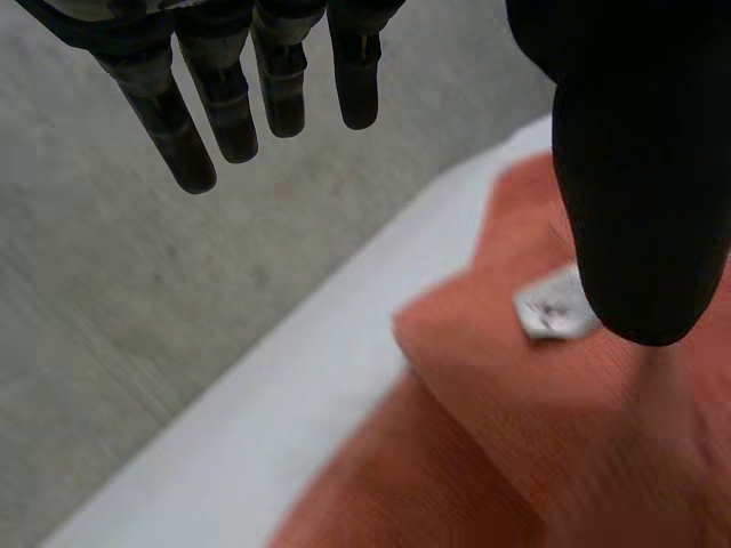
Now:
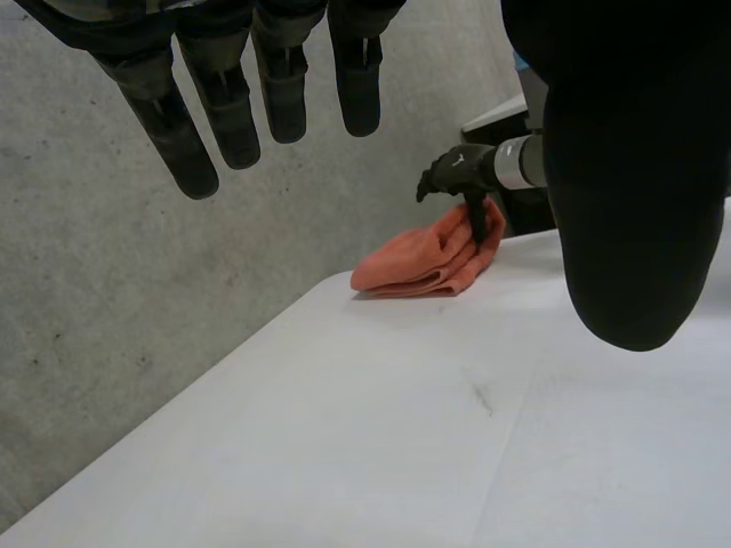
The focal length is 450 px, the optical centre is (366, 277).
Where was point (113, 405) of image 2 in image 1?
[236, 319]
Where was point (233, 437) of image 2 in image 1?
[349, 324]
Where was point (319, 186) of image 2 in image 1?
[418, 75]
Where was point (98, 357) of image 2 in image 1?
[214, 272]
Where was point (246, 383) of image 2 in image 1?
[362, 279]
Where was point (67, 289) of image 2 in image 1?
[173, 205]
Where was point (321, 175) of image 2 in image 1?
[419, 62]
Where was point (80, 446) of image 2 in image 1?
[212, 359]
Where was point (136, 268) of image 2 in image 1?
[236, 180]
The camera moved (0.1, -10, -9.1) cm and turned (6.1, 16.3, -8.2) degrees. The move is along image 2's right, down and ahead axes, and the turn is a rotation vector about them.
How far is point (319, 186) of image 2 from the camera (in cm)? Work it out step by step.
Same point in image 1: (418, 75)
Lens distortion: small
With the camera's turn undone = (418, 75) rotated by (-6.1, -16.3, 8.2) degrees = (314, 130)
Disparity in y = 130 - 186 = -56 px
Pixels from centre = 130 - 277 = -147 px
Depth = (focal length * move down - pixels from centre * move ahead) / disparity = (450 * (-10) - (-147) * (-9.1)) / (-56) = (-4500 - 1337.7) / (-56) = -5837.7 / (-56) = 104.2 cm
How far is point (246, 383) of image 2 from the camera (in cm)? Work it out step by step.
Same point in image 1: (362, 279)
Lens distortion: small
With the camera's turn undone = (362, 279) rotated by (-6.1, -16.3, 8.2) degrees = (226, 318)
Disparity in y = 318 - 383 = -65 px
Pixels from centre = 318 - 277 = 41 px
Depth = (focal length * move down - pixels from centre * move ahead) / disparity = (450 * (-10) - 41 * (-9.1)) / (-65) = (-4500 - (-373.1)) / (-65) = -4126.9 / (-65) = 63.5 cm
